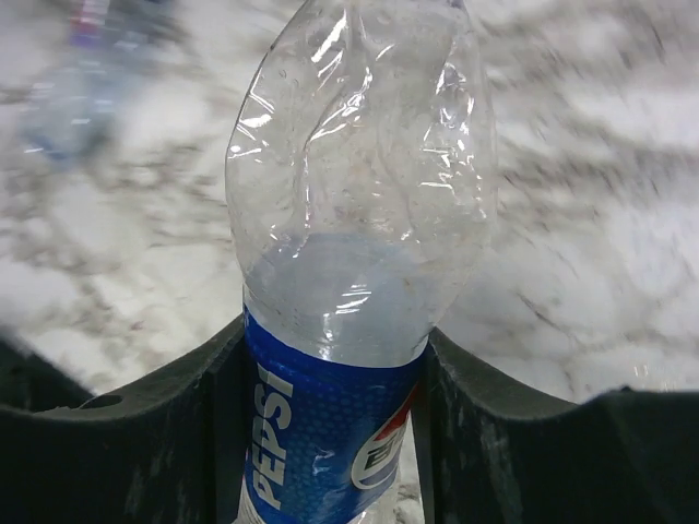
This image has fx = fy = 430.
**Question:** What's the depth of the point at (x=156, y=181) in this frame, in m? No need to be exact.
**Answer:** It's roughly 0.32 meters from the lens.

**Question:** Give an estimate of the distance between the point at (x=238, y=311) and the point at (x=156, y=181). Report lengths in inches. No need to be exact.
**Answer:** Best guess: 5 inches.

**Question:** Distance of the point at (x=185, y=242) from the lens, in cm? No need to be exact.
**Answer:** Looks like 31 centimeters.

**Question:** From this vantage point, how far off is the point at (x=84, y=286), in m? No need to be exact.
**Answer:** Roughly 0.36 meters.

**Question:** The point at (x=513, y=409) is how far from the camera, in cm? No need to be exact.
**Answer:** I'd estimate 7 centimeters.

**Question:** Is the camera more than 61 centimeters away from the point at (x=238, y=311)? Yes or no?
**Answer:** No.

